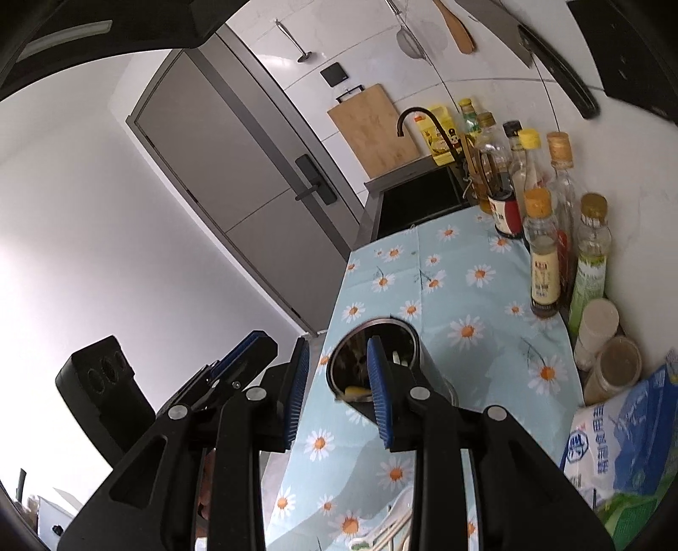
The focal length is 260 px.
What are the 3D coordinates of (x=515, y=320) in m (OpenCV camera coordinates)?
(0.282, 0.061, 0.337)

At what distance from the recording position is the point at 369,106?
87.3 cm

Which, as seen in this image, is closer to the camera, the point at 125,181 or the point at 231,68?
the point at 231,68

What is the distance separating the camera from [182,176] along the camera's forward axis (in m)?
1.293

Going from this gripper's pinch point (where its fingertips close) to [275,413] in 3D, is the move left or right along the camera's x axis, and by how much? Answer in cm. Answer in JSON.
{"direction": "left", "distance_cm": 2.1}

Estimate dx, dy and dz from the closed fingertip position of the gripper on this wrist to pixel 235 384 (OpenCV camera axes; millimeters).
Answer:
(-66, 30, 22)

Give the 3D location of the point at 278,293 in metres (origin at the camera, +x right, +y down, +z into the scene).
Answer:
(-0.410, 0.083, 1.820)

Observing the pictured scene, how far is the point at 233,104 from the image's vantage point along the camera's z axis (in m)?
0.974

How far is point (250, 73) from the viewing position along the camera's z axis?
2.782 feet

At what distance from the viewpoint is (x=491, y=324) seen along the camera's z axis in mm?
362

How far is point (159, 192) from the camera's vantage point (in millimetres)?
1287

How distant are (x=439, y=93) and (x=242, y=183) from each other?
1072 mm

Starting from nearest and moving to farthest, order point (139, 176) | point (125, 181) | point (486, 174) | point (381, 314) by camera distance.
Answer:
point (486, 174), point (381, 314), point (125, 181), point (139, 176)

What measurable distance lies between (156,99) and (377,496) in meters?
1.850

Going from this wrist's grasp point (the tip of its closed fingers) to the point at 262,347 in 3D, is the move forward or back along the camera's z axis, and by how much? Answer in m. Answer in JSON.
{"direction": "forward", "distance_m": 0.041}

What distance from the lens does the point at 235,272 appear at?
1.695 m

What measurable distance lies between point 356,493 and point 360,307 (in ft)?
1.298

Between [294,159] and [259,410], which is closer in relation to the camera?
[259,410]

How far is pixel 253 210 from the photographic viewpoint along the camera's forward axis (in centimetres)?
139.3

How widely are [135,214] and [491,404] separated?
170.2 centimetres

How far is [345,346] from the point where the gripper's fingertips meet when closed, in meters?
0.170

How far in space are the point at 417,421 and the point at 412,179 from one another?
107.3 cm

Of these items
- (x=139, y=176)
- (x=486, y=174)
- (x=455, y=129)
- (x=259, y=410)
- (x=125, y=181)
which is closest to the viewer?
(x=259, y=410)

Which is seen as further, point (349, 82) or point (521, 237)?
point (349, 82)

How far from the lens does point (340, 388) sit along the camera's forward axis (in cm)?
25.7

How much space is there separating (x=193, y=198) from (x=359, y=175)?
1030 millimetres

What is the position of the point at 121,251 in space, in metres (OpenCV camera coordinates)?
(-1.149, -0.160, 1.036)
